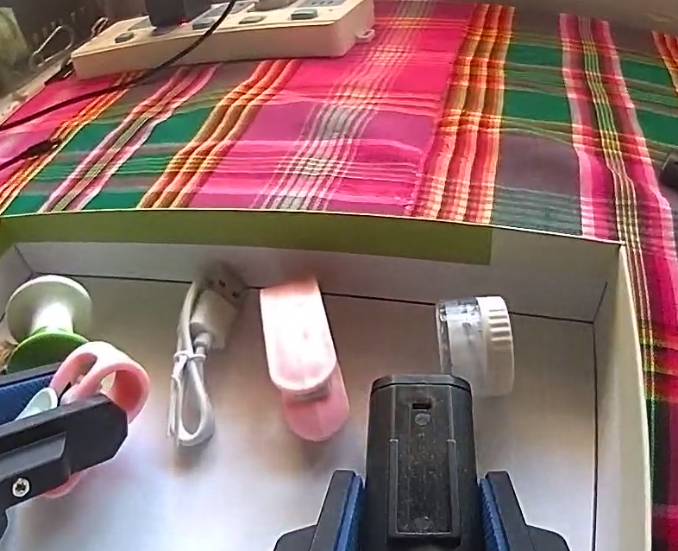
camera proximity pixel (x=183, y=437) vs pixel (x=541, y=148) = pixel (x=183, y=437)
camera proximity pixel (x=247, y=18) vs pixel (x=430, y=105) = pixel (x=430, y=105)
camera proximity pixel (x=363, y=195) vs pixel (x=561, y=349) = pixel (x=561, y=349)
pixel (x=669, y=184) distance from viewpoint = 204 millimetres
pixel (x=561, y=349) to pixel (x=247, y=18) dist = 315 millimetres
